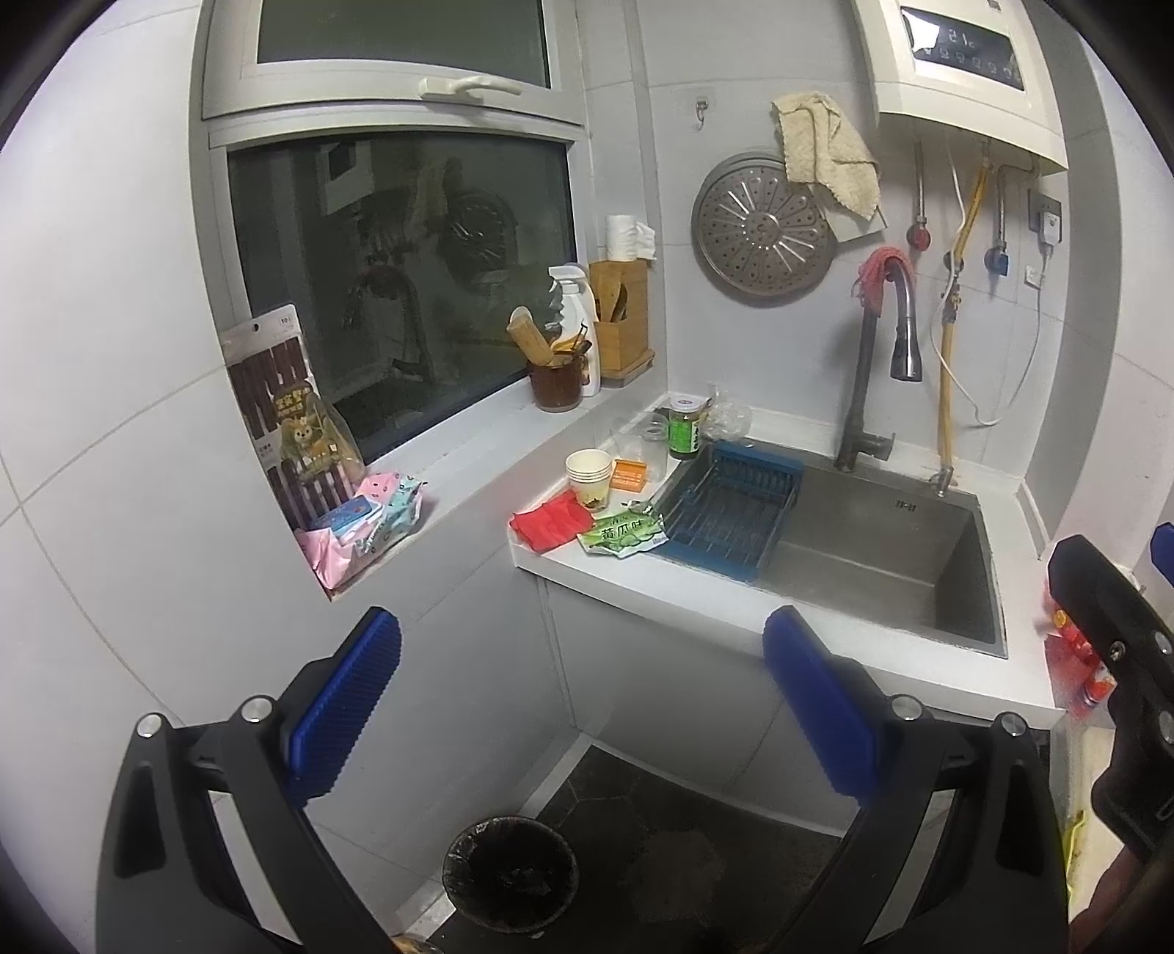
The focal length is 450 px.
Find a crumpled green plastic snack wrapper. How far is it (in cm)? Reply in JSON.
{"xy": [621, 534], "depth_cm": 68.0}
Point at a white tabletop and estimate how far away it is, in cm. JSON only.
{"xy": [704, 602], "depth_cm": 56.1}
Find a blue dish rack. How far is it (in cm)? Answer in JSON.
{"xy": [726, 507], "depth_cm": 87.6}
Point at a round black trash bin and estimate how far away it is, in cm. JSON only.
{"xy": [510, 874], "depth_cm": 73.8}
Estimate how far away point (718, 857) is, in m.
0.804
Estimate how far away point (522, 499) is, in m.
0.693
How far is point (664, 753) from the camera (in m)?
0.885
